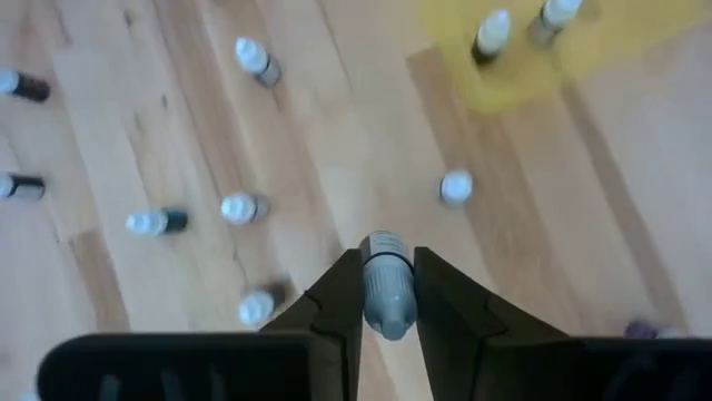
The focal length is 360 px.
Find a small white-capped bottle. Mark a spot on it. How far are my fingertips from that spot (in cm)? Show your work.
Where the fingertips would meet: at (392, 267), depth ≈ 11.0 cm
Small white-capped bottle: at (258, 62), depth ≈ 23.5 cm
Ahead = object depth - fingertip depth = 23.5 - 11.0 = 12.5 cm
Right of the fingertips ≈ -7.6 cm
Down from the fingertips ≈ -11.1 cm
Total distance = √(ahead² + right² + down²) = √(12.5² + (-7.6)² + (-11.1)²) = 18.4 cm
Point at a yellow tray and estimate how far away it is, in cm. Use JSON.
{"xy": [619, 27], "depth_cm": 24.3}
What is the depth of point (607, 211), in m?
0.237
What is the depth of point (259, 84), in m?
0.268
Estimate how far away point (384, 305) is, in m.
0.088
